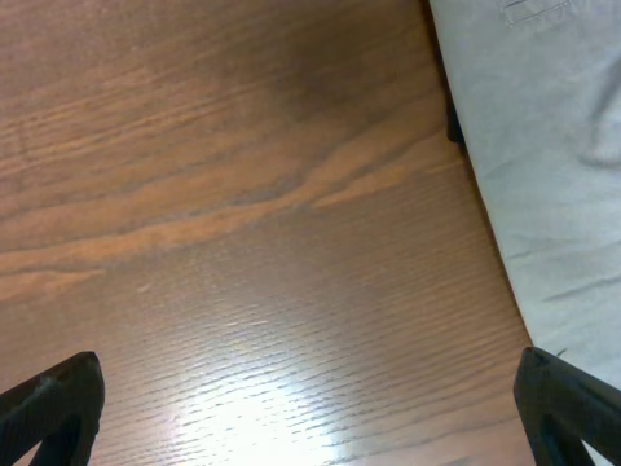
[INFO] the grey cloth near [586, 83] depth along approach from the gripper tips: 0.169 meters
[INFO] TCP correction for the grey cloth: right: 0.152 meters, up: 0.050 meters
